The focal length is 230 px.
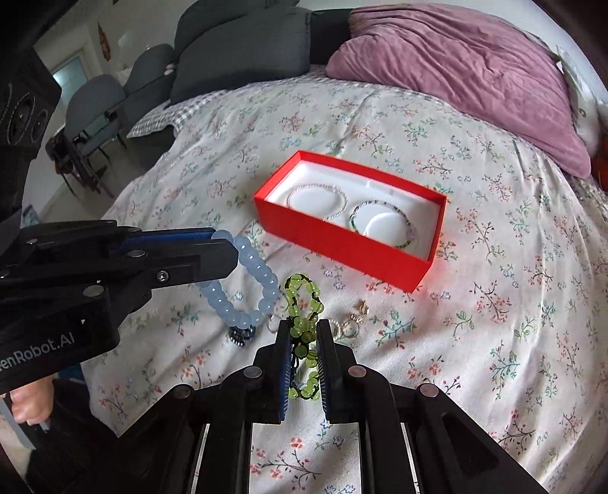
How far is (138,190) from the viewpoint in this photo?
1.307 feet

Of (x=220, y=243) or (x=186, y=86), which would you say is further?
(x=186, y=86)

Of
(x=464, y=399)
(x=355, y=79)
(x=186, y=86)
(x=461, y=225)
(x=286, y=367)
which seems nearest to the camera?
(x=286, y=367)

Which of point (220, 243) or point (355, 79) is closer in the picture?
point (220, 243)

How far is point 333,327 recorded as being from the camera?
7.99 inches

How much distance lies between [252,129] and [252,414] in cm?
50.3

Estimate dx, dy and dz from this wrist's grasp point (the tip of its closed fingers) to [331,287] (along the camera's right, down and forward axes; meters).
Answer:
(0.024, -0.018, 0.090)

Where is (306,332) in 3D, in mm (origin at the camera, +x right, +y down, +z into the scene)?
(1, 31, 110)

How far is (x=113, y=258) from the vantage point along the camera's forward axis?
5.9 cm

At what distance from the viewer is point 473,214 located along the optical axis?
0.237 m

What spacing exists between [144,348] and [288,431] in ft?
0.565

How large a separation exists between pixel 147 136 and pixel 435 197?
1103 millimetres

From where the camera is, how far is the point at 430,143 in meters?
0.295

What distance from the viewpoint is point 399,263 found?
187 millimetres

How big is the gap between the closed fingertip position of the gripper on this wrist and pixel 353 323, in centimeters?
8.4

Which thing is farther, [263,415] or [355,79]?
[355,79]

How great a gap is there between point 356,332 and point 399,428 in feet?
0.485

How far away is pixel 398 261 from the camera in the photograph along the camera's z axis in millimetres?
185

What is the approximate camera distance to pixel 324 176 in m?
0.254

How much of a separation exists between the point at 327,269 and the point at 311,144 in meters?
0.236

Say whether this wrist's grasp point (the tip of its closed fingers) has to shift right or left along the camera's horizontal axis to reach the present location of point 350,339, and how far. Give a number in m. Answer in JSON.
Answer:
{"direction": "right", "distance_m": 0.039}

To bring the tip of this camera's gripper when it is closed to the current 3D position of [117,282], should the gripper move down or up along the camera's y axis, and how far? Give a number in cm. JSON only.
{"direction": "up", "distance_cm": 3.2}

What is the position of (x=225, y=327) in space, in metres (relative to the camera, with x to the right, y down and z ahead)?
(-0.077, 0.058, 0.213)

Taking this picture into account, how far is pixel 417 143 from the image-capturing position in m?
0.301

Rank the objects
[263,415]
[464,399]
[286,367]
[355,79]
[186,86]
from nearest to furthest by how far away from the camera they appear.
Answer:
[263,415]
[286,367]
[464,399]
[355,79]
[186,86]

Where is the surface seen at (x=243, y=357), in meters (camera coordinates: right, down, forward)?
(-0.056, 0.081, 0.197)

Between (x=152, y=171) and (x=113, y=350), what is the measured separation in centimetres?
46.6
